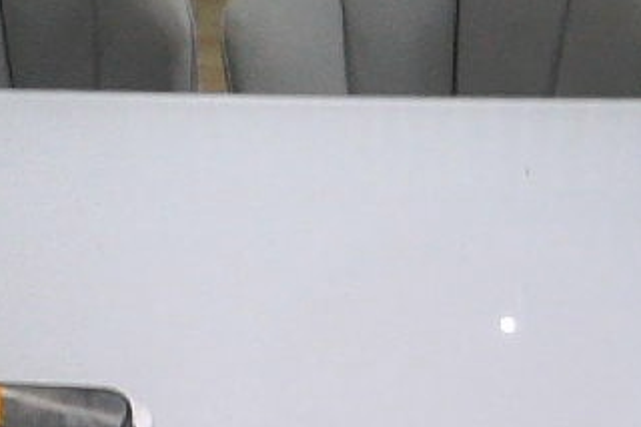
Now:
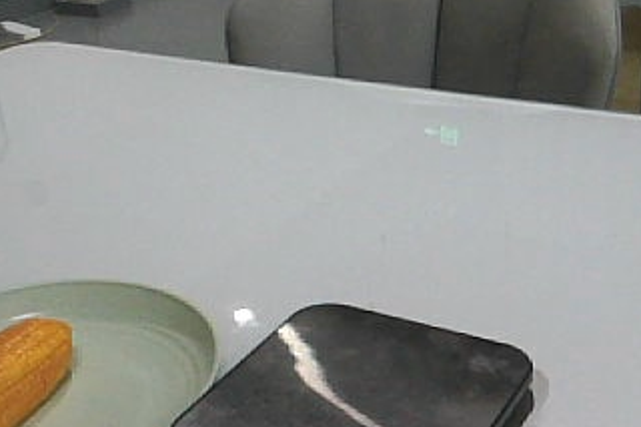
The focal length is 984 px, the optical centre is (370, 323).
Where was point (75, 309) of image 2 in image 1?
out of view
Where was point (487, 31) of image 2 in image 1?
[56, 12]
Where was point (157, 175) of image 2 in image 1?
out of view
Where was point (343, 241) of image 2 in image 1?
out of view
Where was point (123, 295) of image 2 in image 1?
out of view
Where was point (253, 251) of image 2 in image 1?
out of view
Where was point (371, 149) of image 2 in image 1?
out of view
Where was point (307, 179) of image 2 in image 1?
out of view
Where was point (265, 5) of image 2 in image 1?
out of view
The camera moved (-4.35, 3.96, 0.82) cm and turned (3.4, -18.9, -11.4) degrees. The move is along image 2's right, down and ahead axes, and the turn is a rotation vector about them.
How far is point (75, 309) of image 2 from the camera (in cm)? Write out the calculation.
Match in image 1: out of view, so can't triangulate
Depth by eye ≈ 59.2 cm
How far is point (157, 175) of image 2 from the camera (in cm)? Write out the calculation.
Match in image 1: out of view, so can't triangulate
Depth by eye ≈ 80.9 cm
